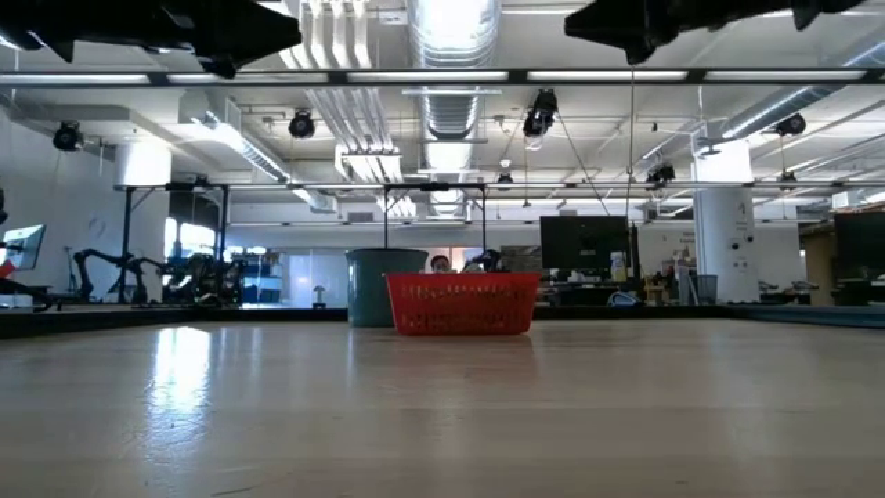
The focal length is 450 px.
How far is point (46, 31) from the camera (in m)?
0.388
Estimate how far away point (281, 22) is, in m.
0.432
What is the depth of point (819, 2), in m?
0.381
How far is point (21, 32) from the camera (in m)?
0.405
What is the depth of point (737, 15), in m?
0.412
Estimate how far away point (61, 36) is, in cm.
40.2
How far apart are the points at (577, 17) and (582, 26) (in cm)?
1.1
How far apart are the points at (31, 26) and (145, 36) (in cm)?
8.8
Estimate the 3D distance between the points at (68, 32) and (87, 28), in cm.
2.0
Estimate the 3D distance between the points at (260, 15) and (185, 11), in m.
0.084
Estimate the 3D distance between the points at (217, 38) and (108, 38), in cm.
10.8
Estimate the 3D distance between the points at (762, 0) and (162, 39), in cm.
54.2
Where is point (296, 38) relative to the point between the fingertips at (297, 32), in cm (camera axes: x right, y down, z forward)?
-0.5, 0.0, 1.2
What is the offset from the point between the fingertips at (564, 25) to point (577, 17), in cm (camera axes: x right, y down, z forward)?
0.8, -0.1, -1.4
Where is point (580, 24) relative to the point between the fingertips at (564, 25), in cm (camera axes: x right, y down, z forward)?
1.1, 0.6, -1.4
